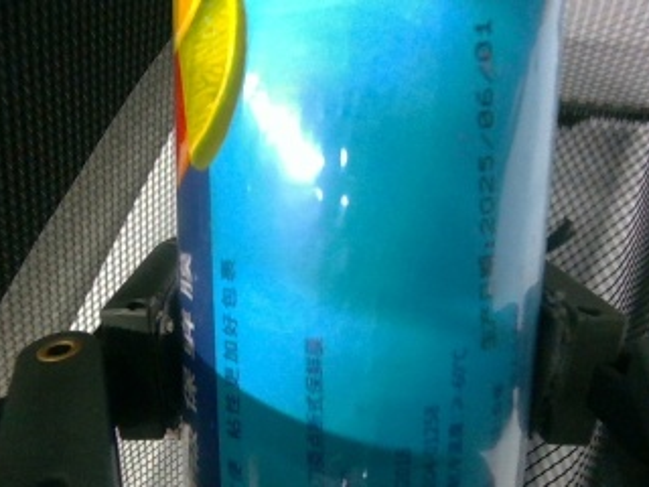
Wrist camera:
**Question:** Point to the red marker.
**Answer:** There isn't a red marker in this view.

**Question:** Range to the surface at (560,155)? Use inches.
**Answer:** 7.5 inches.

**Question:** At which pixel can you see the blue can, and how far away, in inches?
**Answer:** (362,252), 2.3 inches

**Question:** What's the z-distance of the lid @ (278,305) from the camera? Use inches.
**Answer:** I can't see the lid here.

